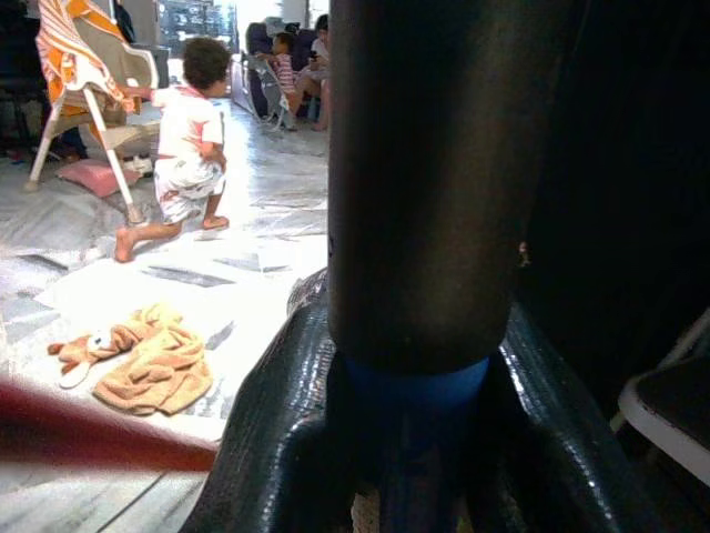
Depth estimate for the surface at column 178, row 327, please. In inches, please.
50
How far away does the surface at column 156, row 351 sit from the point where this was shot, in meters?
1.16
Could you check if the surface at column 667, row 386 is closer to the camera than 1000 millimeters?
yes
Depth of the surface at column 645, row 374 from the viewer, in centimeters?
81
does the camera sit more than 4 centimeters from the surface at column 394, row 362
yes
